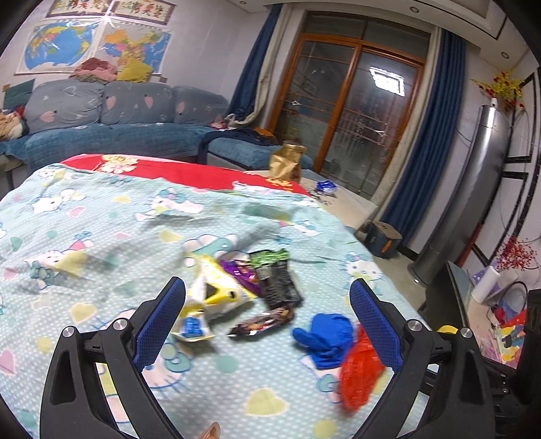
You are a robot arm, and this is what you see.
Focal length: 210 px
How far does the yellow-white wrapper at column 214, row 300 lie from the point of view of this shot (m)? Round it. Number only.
0.18

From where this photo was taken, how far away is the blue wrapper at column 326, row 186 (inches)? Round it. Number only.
52

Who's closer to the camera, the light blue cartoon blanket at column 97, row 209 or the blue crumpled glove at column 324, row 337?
blue crumpled glove

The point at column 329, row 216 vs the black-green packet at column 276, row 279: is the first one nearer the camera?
No.

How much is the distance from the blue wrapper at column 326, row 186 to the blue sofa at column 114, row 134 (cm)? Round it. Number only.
172

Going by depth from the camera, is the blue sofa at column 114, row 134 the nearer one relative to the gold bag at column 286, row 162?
No.

